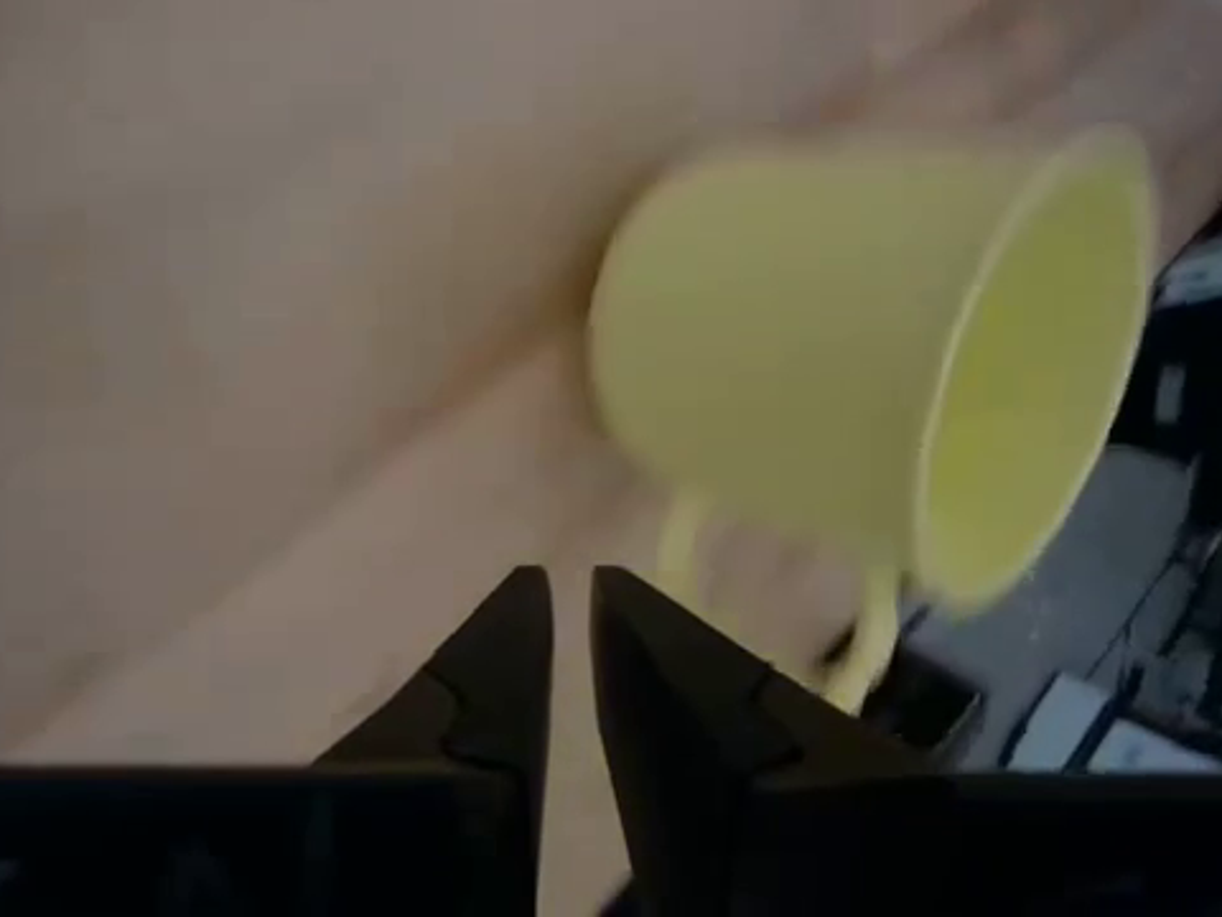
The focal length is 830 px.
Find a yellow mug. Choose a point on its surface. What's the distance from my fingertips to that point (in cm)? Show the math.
Where the fingertips would meet: pixel (576, 611), depth ≈ 11.0 cm
Yellow mug: pixel (869, 304), depth ≈ 14.4 cm
Forward = object depth - fingertip depth = 14.4 - 11.0 = 3.4 cm
Right of the fingertips ≈ 5.5 cm
Down from the fingertips ≈ -4.8 cm
Distance = sqrt(forward^2 + right^2 + down^2) = sqrt(3.4^2 + 5.5^2 + (-4.8)^2) = 8.1 cm
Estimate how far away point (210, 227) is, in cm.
14.4
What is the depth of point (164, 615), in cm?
16.0
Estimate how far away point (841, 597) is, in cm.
32.9
